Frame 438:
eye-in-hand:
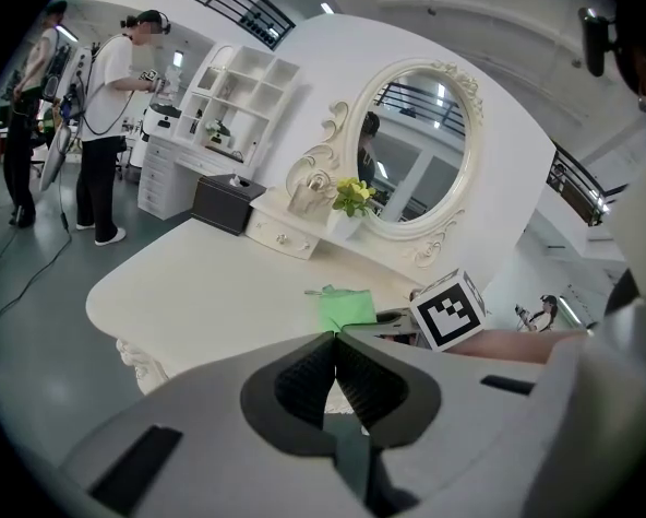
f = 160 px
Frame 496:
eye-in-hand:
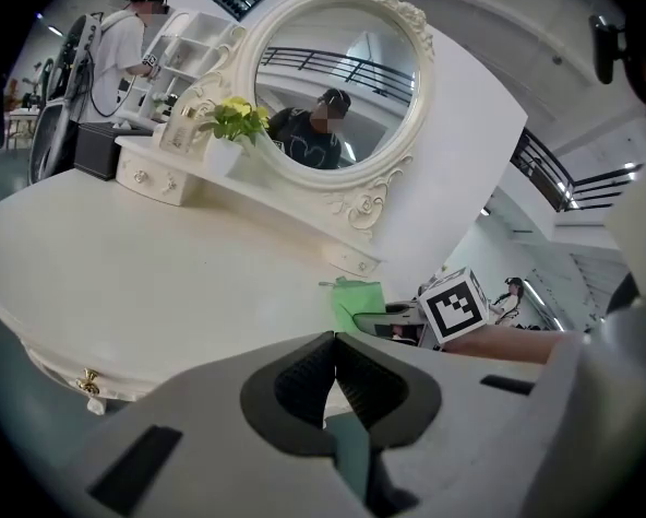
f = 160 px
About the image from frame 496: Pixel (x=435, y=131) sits 42.4 centimeters from the camera.
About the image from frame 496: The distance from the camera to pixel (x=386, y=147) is 43.7 centimeters.
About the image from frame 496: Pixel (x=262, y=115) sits 25.7 centimeters from the camera.
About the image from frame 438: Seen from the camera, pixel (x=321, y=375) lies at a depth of 8.8 centimeters.
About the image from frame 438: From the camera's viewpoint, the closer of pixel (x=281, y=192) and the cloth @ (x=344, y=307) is the cloth @ (x=344, y=307).
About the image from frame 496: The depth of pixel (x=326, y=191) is 45.2 centimeters.
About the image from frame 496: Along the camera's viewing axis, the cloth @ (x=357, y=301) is 28.0 centimeters out.
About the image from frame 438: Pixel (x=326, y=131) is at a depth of 38.0 centimeters.
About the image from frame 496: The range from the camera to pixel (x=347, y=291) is 29.2 centimeters.
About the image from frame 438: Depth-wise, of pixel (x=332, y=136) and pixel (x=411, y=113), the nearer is pixel (x=332, y=136).
